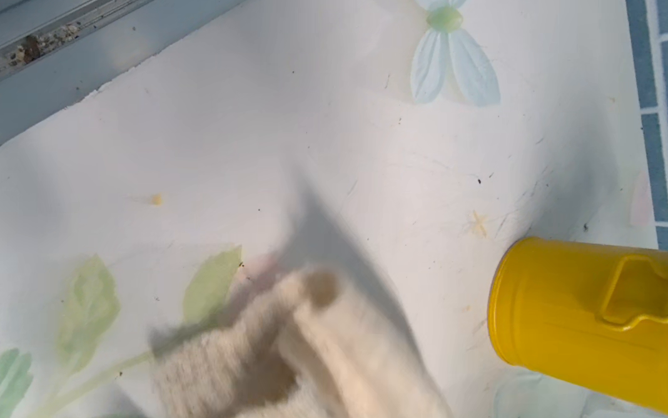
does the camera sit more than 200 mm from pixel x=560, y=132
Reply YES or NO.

YES

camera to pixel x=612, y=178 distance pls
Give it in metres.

0.452 m

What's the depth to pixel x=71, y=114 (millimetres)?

146 mm

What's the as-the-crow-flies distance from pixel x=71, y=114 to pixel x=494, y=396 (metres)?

0.337 m

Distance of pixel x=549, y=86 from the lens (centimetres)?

36.5 cm

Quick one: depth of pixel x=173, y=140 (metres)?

0.171 m

